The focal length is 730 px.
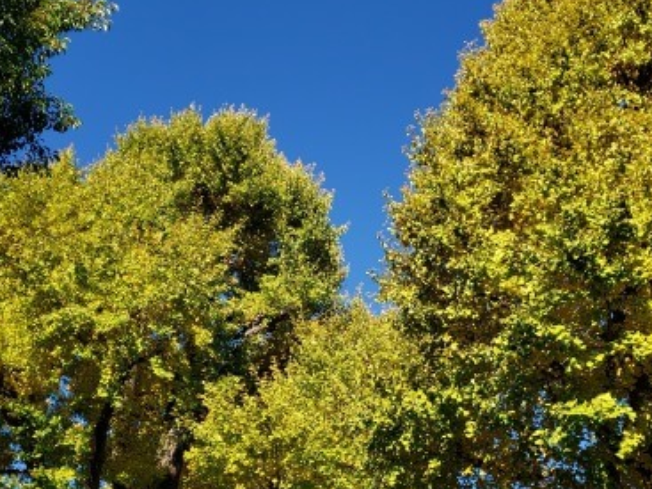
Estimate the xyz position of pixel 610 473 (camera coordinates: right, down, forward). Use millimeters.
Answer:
(4987, 4021, 12259)

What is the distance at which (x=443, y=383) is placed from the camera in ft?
47.0

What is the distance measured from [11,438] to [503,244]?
16188 mm

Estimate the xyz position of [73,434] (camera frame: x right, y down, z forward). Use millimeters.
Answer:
(-6776, 5142, 20002)

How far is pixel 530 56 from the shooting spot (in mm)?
16679

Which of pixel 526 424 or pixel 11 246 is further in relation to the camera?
pixel 11 246

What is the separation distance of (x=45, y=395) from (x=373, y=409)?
11.2 meters

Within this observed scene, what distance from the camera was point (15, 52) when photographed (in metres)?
12.8

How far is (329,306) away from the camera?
29645 mm

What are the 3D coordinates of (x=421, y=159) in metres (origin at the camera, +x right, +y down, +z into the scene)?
(2.40, -2.12, 18.13)

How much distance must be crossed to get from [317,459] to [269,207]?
14045mm

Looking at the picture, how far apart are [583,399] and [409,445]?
12.2 feet

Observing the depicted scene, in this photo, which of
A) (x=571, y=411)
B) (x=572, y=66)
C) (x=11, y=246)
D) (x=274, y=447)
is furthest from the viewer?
(x=11, y=246)

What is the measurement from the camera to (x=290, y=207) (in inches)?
1225

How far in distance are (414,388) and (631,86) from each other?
325 inches

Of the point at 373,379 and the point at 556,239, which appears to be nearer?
the point at 556,239

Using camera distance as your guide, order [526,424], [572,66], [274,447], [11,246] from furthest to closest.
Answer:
[11,246]
[274,447]
[572,66]
[526,424]

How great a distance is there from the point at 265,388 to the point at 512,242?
10585mm

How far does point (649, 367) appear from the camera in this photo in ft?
38.5

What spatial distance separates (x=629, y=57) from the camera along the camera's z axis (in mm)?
15479

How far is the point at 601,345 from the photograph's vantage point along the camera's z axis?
39.7 feet

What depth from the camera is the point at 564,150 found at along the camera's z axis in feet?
49.2

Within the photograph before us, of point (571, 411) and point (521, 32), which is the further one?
point (521, 32)
